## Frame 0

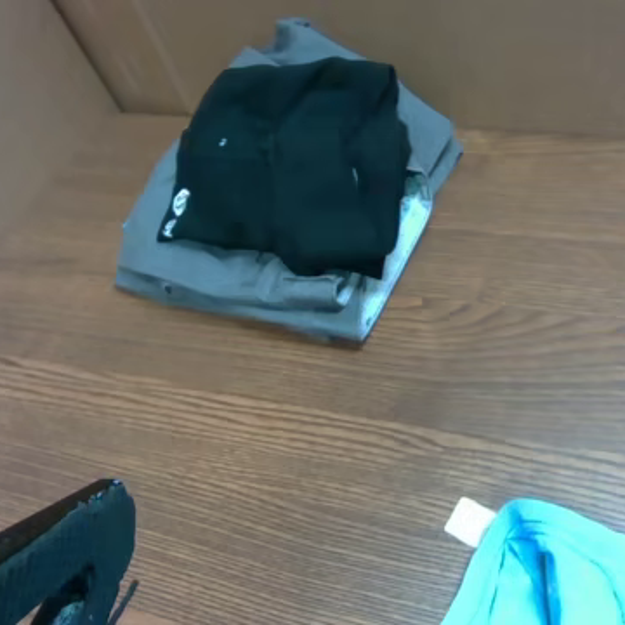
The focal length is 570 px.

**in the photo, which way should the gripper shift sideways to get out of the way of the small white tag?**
Left.

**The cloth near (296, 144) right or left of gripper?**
Left.

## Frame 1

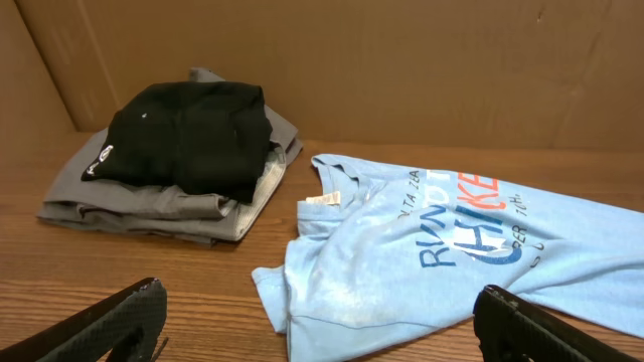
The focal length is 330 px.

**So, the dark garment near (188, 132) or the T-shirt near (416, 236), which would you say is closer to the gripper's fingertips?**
The T-shirt.

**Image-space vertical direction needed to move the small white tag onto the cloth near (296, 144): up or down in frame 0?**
Up.

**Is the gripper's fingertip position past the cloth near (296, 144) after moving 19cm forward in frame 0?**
No.

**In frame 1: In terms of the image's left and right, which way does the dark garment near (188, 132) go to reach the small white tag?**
Right.

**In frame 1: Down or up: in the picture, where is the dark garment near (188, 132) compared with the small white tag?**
Up.

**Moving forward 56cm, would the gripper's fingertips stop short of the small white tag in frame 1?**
No.

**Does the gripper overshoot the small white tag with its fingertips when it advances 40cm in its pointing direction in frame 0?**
Yes.

